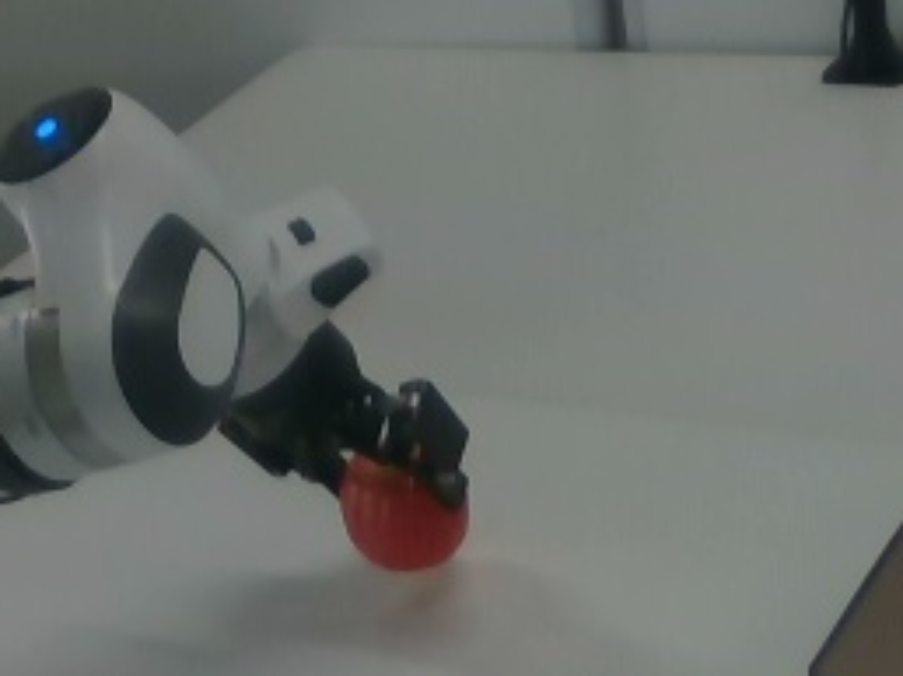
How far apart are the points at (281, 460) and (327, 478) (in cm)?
2.9
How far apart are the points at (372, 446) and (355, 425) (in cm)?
1.8
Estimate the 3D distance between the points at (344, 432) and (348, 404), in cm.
2.9
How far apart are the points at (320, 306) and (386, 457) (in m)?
0.12
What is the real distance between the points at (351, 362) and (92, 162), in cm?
22.0
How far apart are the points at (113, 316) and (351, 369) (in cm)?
21.3
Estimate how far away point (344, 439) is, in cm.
117.9
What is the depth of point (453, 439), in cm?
119.4
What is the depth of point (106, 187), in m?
0.99
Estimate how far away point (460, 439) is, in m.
1.20
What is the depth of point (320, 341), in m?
1.13
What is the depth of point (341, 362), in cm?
114.7
